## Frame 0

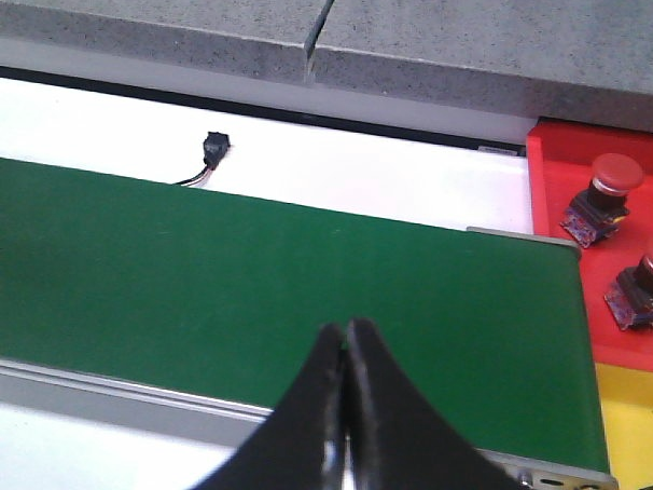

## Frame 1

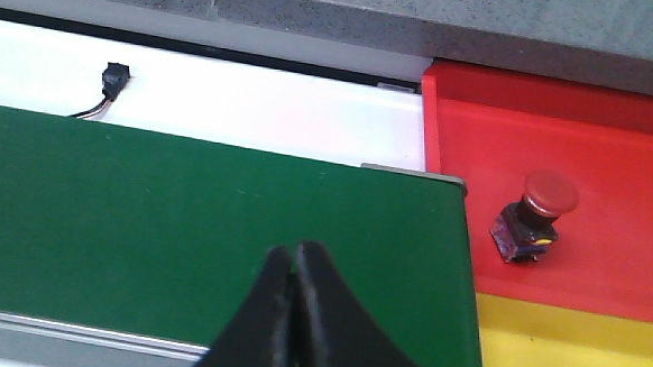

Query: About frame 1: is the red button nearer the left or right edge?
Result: right
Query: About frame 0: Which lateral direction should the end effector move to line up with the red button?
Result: right
